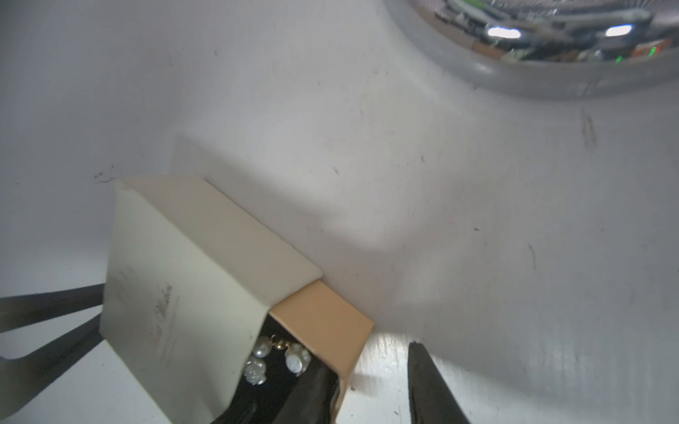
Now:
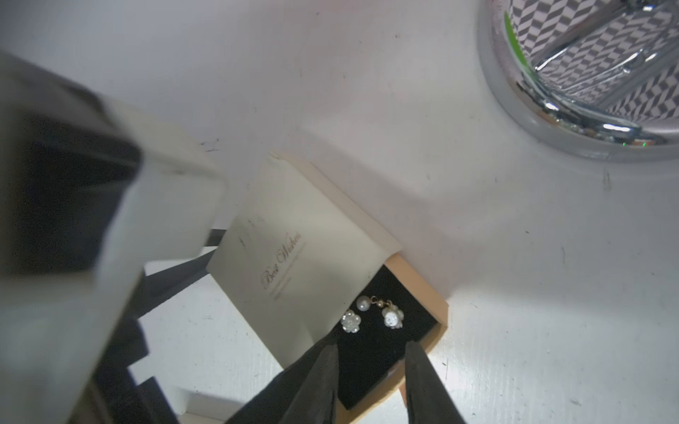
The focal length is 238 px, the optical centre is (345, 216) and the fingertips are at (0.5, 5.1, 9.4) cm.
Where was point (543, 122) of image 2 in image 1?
[481, 59]
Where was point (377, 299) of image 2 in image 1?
[276, 339]
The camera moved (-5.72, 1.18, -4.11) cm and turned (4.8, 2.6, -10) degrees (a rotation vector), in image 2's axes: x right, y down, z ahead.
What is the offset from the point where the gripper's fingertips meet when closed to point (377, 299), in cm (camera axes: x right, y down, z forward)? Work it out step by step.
Same point in image 1: (276, 339)
Lens distortion: small
Without the rotation = (276, 339) rotated by (-4.8, -2.6, 10) degrees = (237, 352)
Shift in x = 237 - 377 = -140 px
Pixels from centre = 237 - 345 = -108 px
Depth = (focal length · move right - pixels from centre · move ahead) / shift = (238 · (-5.72) - (-108) · (-4.11)) / (-140) = (-1361.36 - 443.88) / (-140) = -1805.24 / (-140) = 12.9 cm
Right of the camera ≈ 1.7 cm
Down from the camera ≈ 4.2 cm
Offset = (right, down, depth) - fingertips = (1.7, 4.2, 12.9) - (0.5, 5.1, 9.4) = (1.2, -0.9, 3.5) cm
Between the fingers? no
